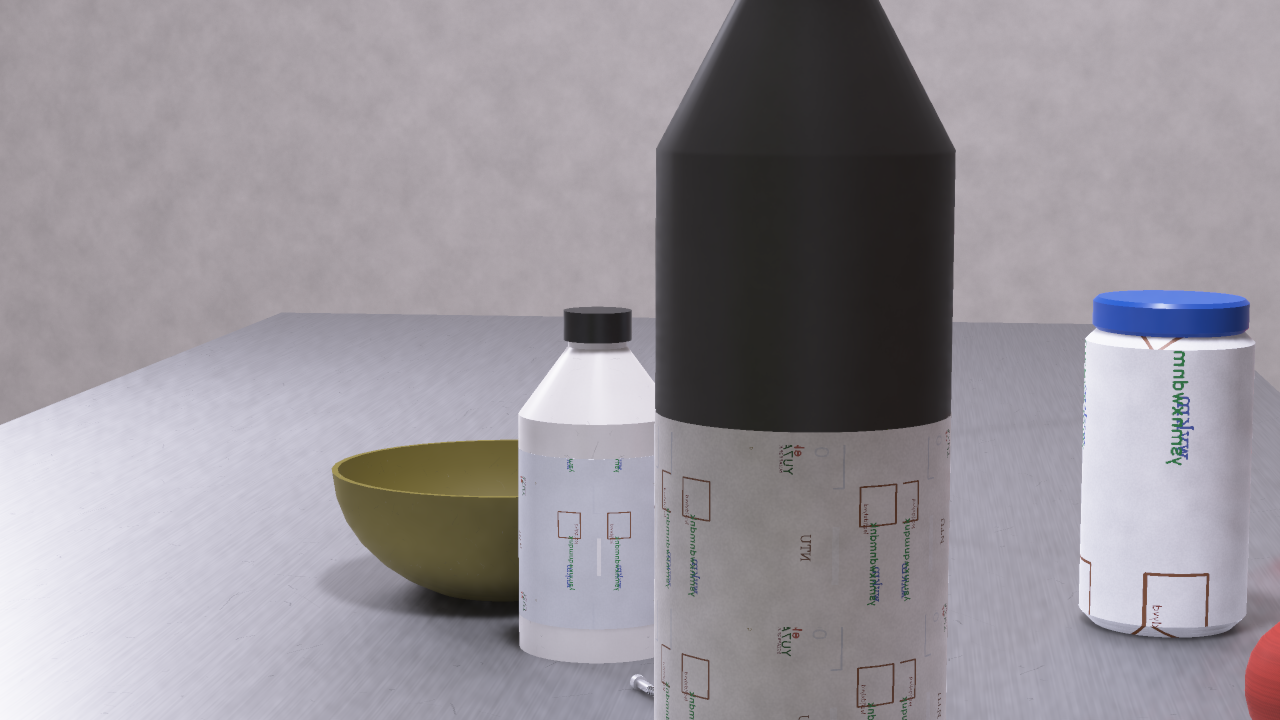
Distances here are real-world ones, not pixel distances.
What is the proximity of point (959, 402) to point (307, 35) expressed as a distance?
212.6 centimetres

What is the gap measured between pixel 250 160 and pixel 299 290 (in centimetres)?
21.8

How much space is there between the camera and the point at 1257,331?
10.924 ft

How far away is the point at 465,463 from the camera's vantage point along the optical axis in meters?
1.28

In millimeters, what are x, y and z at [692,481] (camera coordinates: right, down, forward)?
(15, 35, 703)

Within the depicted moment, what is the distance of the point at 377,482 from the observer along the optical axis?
4.089 ft

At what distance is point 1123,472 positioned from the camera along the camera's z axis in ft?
3.60

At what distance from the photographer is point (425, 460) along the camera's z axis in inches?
50.06

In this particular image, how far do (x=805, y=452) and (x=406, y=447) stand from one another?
60.3cm

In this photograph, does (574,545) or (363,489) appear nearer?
(574,545)

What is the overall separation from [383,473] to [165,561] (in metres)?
0.12

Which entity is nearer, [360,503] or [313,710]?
[313,710]

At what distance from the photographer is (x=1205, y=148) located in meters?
3.33

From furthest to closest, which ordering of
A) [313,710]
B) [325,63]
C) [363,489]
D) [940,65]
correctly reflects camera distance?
[325,63] → [940,65] → [363,489] → [313,710]

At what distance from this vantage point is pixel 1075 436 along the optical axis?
66.64 inches

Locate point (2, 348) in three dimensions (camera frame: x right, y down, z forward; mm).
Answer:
(-1051, -19, 4031)

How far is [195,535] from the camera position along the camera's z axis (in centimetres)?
133.5

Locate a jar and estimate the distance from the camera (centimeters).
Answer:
[1167, 463], 108.9 centimeters
